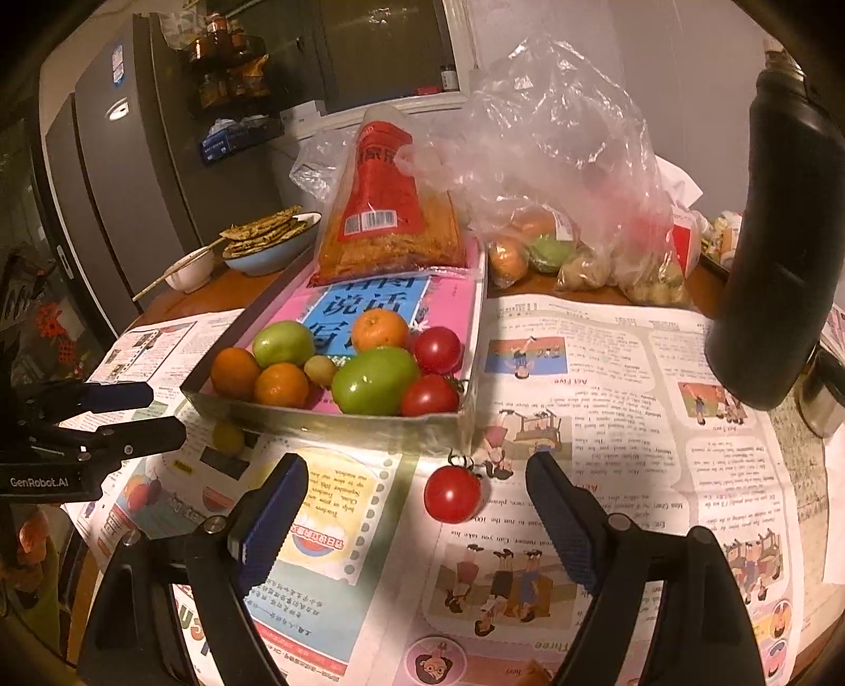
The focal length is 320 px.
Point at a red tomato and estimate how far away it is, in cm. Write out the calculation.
Location: (453, 489)
Edge pixels: (423, 494), (481, 494)
Apparent size = 481 − 423 = 58 px
Physical size ≈ 2.8 cm
Depth = focal length × physical size ÷ apparent size = 320 × 2.8 ÷ 58 = 15.4 cm
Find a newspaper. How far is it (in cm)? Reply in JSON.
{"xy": [617, 391], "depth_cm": 19.5}
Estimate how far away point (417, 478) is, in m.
0.18
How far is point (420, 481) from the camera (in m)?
0.18
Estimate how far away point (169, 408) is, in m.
0.25
